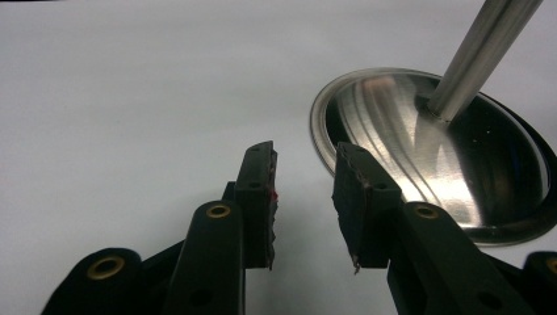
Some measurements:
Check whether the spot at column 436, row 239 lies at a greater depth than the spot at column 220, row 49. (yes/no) no
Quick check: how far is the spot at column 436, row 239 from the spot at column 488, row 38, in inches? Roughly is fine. 4 inches
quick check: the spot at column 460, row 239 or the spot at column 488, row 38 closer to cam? the spot at column 460, row 239
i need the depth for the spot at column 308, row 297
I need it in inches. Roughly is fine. 4 inches
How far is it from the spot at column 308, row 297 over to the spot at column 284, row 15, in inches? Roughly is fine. 10 inches
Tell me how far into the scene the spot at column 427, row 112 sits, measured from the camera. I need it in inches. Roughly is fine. 7 inches
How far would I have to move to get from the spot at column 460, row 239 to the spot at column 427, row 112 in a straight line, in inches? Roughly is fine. 5 inches
